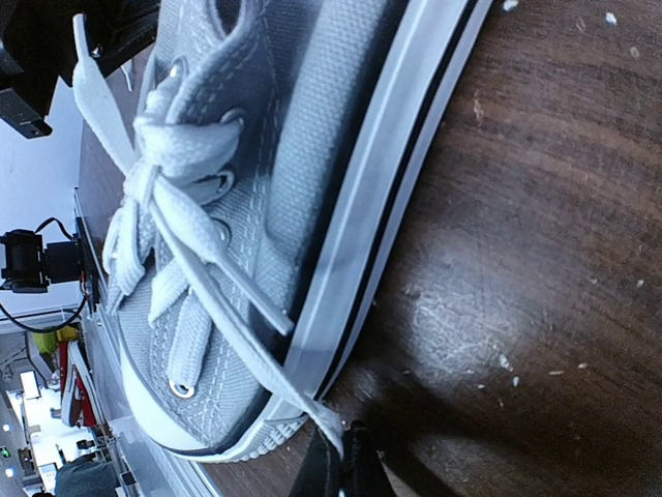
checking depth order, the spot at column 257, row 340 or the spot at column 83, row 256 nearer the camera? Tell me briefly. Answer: Going with the spot at column 257, row 340.
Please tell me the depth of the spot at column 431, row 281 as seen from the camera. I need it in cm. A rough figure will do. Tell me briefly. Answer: Depth: 8 cm.
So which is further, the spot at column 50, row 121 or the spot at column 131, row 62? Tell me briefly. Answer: Probably the spot at column 50, row 121.
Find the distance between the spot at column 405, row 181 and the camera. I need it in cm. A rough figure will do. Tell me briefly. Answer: About 7 cm from the camera.
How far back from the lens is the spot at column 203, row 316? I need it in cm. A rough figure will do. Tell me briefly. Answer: Estimated at 8 cm.
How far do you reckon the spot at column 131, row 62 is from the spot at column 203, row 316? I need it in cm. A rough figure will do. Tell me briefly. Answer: Close to 27 cm.
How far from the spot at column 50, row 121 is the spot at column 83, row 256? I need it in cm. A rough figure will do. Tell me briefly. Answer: It comes to 29 cm.
